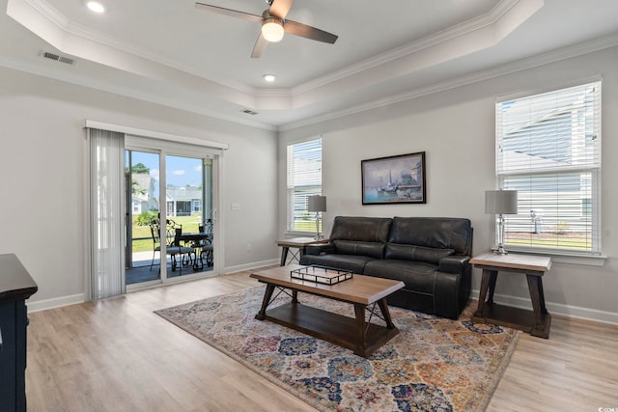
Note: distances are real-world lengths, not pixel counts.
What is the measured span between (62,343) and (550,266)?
4787mm

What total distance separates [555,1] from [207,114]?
4.51 m

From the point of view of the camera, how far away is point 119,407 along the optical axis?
1826 millimetres

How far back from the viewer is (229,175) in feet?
17.8

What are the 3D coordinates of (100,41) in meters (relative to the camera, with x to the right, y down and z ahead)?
(-2.32, -1.83, 3.41)

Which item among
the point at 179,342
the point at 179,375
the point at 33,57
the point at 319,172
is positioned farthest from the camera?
the point at 319,172

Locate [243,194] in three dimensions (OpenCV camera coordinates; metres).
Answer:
(-1.20, -0.21, 5.64)

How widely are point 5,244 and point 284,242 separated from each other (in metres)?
3.30

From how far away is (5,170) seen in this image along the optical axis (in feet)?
10.8

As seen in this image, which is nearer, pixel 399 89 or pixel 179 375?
pixel 179 375

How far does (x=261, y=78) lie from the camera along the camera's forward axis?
4.57 metres

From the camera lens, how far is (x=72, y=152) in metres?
3.76

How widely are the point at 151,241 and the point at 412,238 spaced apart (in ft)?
13.1

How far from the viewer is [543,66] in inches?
133

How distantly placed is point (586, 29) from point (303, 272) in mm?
3530

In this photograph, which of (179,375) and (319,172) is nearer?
(179,375)

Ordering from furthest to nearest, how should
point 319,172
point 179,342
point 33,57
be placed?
point 319,172
point 33,57
point 179,342

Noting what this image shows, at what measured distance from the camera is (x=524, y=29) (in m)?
2.84

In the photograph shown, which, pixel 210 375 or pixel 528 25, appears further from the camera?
pixel 528 25

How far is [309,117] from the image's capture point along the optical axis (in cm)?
554

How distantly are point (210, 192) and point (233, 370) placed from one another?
3.55 m

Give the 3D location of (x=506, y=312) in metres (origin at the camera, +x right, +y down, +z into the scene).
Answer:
(2.09, 1.12, 3.24)

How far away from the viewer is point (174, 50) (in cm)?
371
